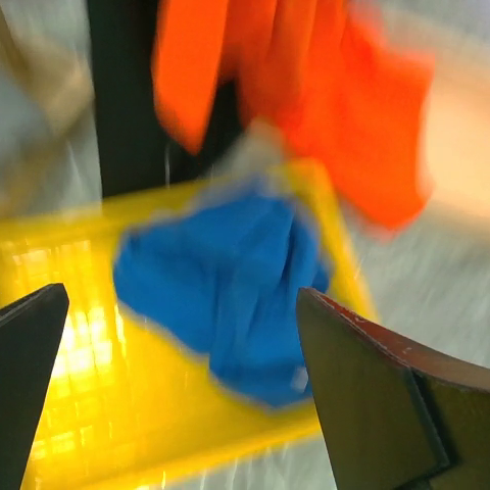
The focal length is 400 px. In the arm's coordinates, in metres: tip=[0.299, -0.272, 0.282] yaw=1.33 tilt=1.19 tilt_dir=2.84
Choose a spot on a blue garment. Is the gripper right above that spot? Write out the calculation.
Blue garment: pixel (216, 275)
Spot straight below the gripper: (151, 343)
Error right in the image ≈ 0.061 m
Error up in the image ≈ 0.066 m
Image right, in the arm's axes = (cos(yaw), sin(yaw)) = (cos(1.33), sin(1.33)) = (0.238, 0.971)
Image up, in the arm's axes = (-sin(yaw), cos(yaw)) = (-0.971, 0.238)
Move = error right * image right + error up * image up = 0.061 * (0.238, 0.971) + 0.066 * (-0.971, 0.238) = (-0.050, 0.075) m
New position = tip + move = (0.299, -0.272) + (-0.050, 0.075) = (0.249, -0.197) m
Distance to move = sqrt((-0.050)^2 + 0.075^2) = 0.090 m
Lined up (within 0.02 m)? 0.090 >= 0.02, so no
